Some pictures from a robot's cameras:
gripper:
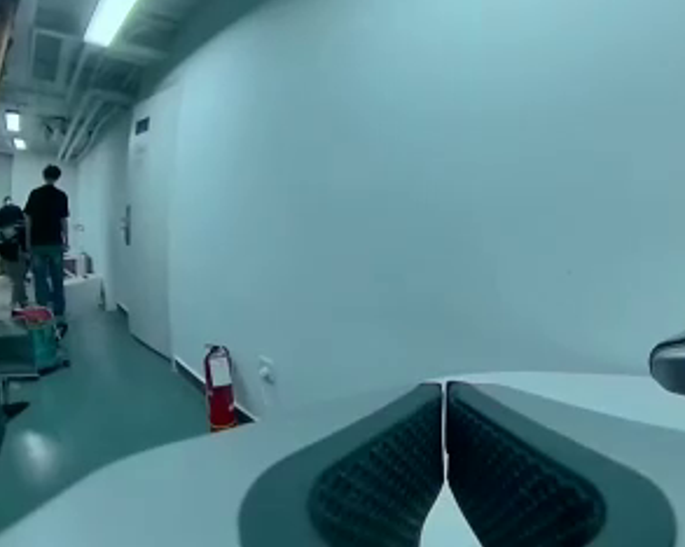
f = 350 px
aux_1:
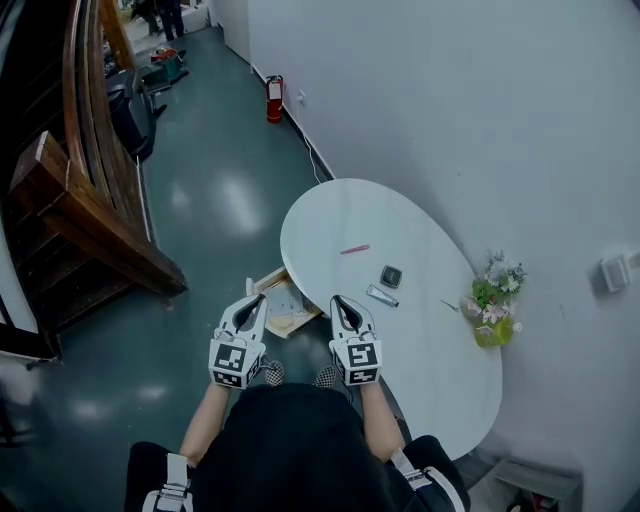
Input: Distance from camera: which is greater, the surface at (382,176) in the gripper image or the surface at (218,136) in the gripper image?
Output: The surface at (218,136) in the gripper image
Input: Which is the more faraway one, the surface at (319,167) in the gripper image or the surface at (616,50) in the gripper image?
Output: The surface at (319,167) in the gripper image
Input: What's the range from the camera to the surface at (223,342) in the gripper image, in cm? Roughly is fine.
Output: 203 cm
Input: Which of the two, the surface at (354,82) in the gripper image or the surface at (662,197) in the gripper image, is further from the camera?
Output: The surface at (354,82) in the gripper image
